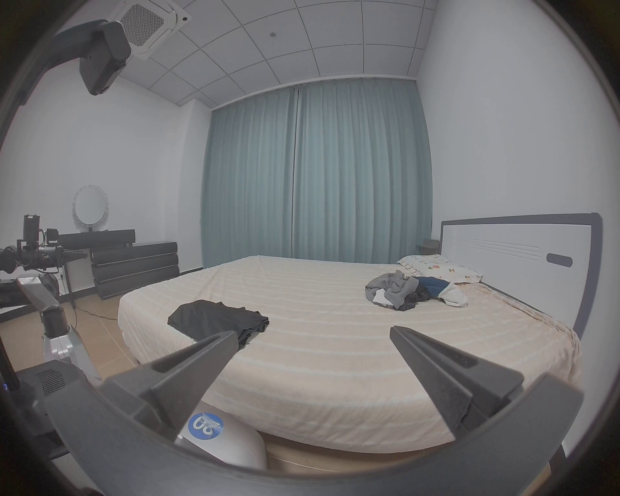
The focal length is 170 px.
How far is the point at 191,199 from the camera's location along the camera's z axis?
2.244m

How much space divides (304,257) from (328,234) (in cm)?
42.0

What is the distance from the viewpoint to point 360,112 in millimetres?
1725

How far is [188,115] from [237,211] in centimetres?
189.4

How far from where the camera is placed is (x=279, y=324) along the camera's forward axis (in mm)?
541

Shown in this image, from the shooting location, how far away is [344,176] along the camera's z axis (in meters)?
1.885

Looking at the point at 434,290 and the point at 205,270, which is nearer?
the point at 434,290

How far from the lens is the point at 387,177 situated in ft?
5.775

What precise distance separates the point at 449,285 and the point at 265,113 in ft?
9.437

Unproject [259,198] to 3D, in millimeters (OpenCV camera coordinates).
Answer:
(-687, -678, 2185)

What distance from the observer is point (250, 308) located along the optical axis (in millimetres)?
638

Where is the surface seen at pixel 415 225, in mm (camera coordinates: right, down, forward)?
(1237, -265, 1756)

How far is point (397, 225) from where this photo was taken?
1.811 meters

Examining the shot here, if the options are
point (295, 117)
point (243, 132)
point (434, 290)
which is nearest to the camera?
point (434, 290)

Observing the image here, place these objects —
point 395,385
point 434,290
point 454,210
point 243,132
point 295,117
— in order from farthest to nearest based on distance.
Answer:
point 243,132
point 295,117
point 454,210
point 434,290
point 395,385

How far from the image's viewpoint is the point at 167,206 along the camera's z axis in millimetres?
2090

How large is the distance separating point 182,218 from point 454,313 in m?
3.081

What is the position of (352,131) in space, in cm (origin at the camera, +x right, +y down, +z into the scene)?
(52.6, -144.3, 178.4)

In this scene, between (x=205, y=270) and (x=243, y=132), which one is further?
(x=243, y=132)

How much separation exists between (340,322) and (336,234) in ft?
4.949

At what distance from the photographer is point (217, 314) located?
0.532m

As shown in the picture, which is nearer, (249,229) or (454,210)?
(454,210)

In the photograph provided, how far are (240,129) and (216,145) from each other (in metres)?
0.501
